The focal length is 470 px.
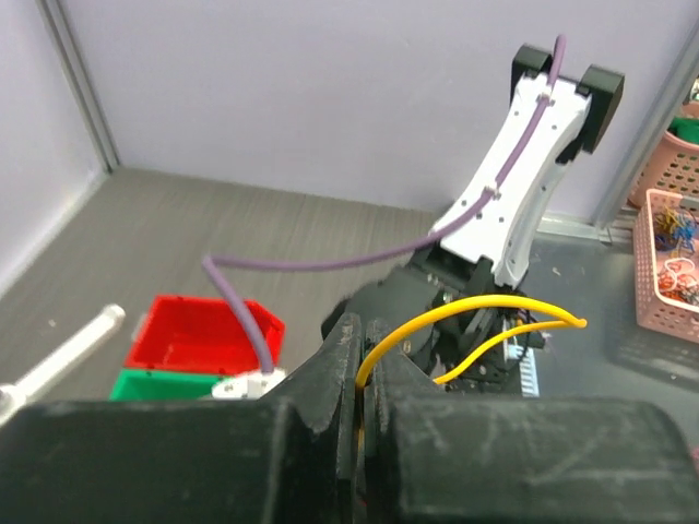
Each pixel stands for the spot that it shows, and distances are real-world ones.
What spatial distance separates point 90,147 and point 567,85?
2.984ft

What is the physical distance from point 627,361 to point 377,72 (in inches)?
24.01

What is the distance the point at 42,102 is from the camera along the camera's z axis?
0.818m

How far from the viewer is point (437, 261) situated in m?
0.382

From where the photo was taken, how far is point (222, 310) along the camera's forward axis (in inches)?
26.44

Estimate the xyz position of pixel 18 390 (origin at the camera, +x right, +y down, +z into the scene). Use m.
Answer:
(-0.427, 0.166, 0.617)

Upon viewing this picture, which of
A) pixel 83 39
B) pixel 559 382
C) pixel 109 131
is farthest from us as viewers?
pixel 109 131

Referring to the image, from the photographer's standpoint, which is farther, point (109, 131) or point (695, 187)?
point (109, 131)

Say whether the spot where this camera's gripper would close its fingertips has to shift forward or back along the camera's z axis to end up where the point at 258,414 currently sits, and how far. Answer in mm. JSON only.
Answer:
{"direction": "back", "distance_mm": 115}

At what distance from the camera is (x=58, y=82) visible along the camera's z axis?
0.848 meters

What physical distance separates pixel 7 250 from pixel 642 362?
1029mm

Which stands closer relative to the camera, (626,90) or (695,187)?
(626,90)

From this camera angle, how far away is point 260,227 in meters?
0.887

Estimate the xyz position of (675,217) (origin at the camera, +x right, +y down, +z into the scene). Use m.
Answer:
(0.598, -0.081, 0.836)

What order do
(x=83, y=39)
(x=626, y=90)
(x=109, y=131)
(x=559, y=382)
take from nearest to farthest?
(x=559, y=382) → (x=626, y=90) → (x=83, y=39) → (x=109, y=131)

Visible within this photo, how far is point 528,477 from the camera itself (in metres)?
0.030

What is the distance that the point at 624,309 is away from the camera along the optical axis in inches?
30.50

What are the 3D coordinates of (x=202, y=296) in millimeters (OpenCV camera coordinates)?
(-236, 56, 769)

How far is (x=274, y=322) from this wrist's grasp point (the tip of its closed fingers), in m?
0.547

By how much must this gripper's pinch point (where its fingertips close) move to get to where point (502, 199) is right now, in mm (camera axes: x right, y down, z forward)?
(122, -70, 229)

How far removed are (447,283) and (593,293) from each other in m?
0.557

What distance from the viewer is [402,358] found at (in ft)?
0.338

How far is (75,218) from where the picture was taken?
88.5 centimetres

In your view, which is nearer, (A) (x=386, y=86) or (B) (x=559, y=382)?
(B) (x=559, y=382)

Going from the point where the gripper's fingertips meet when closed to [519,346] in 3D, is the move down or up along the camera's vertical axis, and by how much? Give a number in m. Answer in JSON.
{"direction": "down", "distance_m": 0.113}

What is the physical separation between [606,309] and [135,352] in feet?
2.374

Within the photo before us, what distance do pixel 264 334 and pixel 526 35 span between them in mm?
597
